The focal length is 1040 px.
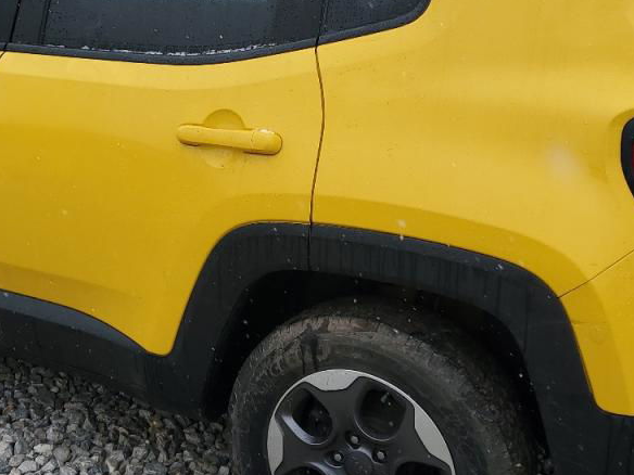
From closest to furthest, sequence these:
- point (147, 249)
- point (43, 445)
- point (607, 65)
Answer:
point (607, 65) < point (147, 249) < point (43, 445)

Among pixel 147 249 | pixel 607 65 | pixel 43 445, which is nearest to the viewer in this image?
pixel 607 65

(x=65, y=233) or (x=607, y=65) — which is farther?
(x=65, y=233)

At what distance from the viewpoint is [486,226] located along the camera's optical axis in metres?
2.15

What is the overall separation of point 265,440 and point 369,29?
1032 mm

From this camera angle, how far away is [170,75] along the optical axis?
8.06 ft

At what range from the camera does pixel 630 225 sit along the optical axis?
2.10 m

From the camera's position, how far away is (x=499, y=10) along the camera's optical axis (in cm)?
218

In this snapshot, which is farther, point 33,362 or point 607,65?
point 33,362

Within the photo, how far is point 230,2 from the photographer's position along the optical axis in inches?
96.8

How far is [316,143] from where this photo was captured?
230 cm

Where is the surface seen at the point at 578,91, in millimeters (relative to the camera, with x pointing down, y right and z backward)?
(-289, 509, -2105)

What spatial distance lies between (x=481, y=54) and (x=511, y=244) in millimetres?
398

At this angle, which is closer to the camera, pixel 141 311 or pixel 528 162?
pixel 528 162

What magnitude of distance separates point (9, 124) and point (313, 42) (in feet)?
2.79

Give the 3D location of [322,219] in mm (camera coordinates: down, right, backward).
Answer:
(-40, 11, -2307)

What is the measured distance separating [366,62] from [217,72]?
36 centimetres

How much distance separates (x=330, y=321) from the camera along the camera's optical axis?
243 cm

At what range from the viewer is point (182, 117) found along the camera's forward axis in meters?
2.42

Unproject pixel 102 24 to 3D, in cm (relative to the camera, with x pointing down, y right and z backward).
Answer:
(-55, -55, -260)

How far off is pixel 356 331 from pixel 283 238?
0.88 feet

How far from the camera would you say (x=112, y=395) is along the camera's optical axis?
3.52 meters

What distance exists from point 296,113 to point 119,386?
37.4 inches
